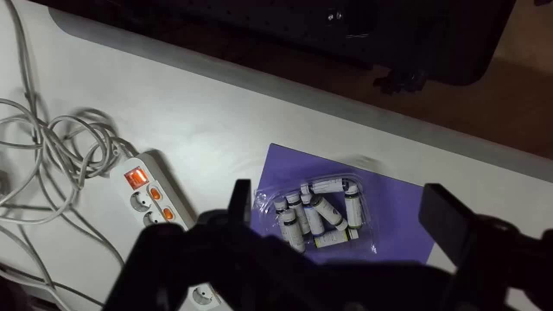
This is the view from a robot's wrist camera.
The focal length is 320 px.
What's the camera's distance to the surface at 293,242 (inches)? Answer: 21.5 inches or so.
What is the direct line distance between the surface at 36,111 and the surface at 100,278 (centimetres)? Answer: About 35.1 centimetres.
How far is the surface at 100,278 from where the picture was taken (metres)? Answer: It's about 0.655 metres away.
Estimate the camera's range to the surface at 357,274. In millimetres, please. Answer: That's 92 millimetres.
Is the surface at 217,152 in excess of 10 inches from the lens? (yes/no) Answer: Yes.
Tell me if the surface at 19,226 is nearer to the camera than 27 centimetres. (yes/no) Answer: No.
